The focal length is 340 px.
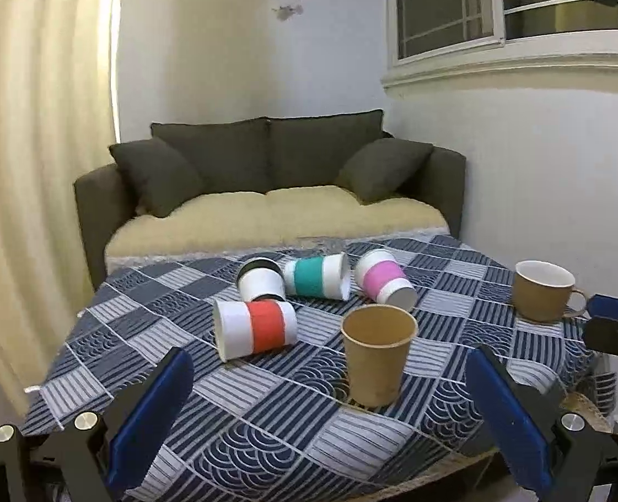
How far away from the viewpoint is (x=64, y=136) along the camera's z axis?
1048 millimetres

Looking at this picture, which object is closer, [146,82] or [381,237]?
[381,237]

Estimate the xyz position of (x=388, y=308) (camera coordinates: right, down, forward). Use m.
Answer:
(0.078, 0.057, 0.328)

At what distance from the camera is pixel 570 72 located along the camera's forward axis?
0.58 m

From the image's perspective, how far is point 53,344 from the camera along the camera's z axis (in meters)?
0.91

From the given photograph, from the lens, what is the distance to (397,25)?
4.586 feet

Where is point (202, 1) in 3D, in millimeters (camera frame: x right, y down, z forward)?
(-553, -1230, 1295)

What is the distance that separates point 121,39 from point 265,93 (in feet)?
2.78

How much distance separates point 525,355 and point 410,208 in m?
0.84

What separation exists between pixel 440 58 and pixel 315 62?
654mm

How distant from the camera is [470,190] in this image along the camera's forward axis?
111.1cm

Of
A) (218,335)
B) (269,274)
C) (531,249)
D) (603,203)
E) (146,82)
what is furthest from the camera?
(146,82)

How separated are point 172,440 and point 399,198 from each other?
1.14 m

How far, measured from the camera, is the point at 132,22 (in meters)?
1.27

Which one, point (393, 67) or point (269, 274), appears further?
point (393, 67)

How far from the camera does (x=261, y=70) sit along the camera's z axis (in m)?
1.48

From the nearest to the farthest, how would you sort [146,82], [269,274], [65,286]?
[269,274]
[65,286]
[146,82]

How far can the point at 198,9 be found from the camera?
1306 mm

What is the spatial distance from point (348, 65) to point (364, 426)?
1683 mm

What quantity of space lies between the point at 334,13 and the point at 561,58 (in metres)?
1.22

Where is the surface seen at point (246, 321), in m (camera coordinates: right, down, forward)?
(-0.070, 0.078, 0.372)

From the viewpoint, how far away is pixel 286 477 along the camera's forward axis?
25.5cm
